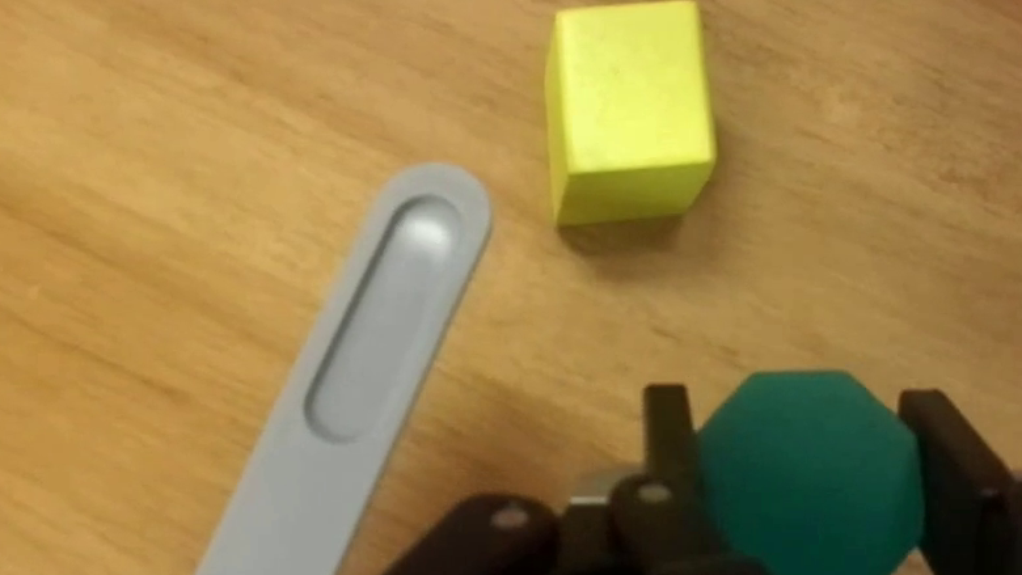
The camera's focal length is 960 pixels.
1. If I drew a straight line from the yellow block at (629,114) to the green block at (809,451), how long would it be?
71 millimetres
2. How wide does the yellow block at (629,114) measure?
31 millimetres
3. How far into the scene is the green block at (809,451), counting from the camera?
155 millimetres
